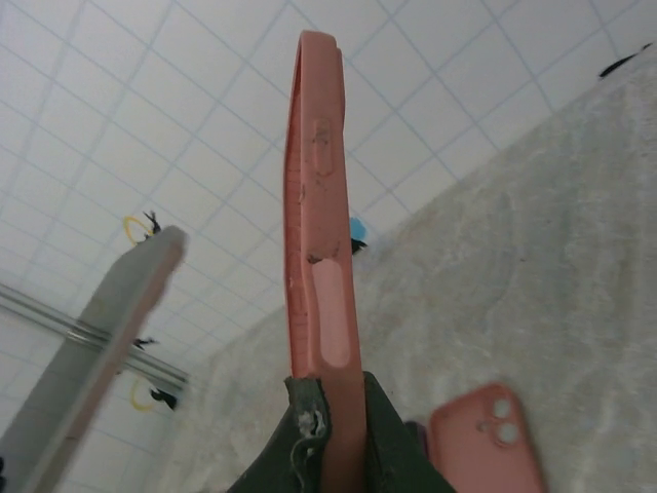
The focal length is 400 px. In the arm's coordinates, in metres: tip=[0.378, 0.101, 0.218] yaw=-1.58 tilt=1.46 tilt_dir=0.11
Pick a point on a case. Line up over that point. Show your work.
Case: at (318, 226)
Spot straight below the gripper: below the image
Offset right in the image ≈ 0.025 m
Offset up in the image ≈ 0.013 m
Image right, in the arm's axes = (cos(yaw), sin(yaw)) = (cos(-1.58), sin(-1.58)) = (-0.009, -1.000)
Image up, in the arm's axes = (-sin(yaw), cos(yaw)) = (1.000, -0.009)
Move = offset right · image right + offset up · image up = 0.025 · (-0.009, -1.000) + 0.013 · (1.000, -0.009) = (0.013, -0.025) m
Goal = tip + move = (0.378, 0.101) + (0.013, -0.025) = (0.391, 0.076) m
Length of the move = √(0.013² + (-0.025)²) = 0.028 m
Lined up before moving (within 0.02 m)? 0.028 ≥ 0.02, so no
